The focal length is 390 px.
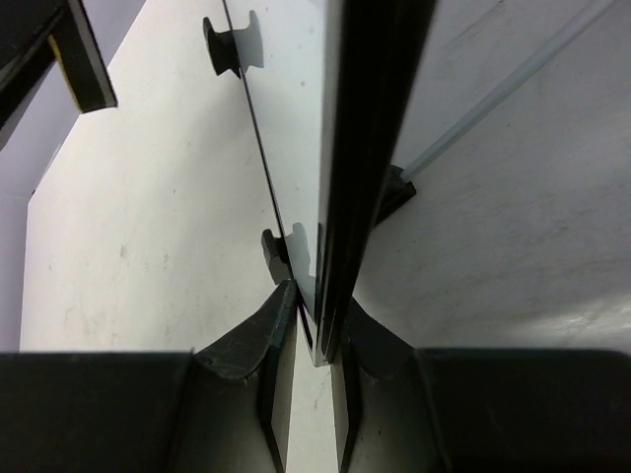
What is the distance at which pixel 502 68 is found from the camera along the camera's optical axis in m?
0.127

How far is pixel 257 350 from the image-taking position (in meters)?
0.081

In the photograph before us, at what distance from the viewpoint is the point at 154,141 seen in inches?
13.25

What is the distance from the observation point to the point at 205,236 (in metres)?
0.253

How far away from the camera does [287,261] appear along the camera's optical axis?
0.177 meters

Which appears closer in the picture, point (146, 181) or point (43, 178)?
point (146, 181)

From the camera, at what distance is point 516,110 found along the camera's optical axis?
0.122m

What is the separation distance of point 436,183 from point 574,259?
0.164ft

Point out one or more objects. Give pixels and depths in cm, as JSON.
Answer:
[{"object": "small black feet", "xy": [276, 251], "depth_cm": 17.6}]

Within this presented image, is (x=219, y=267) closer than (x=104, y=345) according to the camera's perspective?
Yes

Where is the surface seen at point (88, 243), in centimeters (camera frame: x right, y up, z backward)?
(-26.0, -1.0, -44.4)

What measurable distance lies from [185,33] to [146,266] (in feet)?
0.640

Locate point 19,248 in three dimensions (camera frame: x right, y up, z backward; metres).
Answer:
(-0.581, -0.027, -0.757)

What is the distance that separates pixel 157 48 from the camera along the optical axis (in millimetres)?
362

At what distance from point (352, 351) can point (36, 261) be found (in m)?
0.746

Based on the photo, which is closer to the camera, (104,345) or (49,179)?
(104,345)

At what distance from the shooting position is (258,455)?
0.069 m

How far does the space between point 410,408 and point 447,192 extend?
114mm
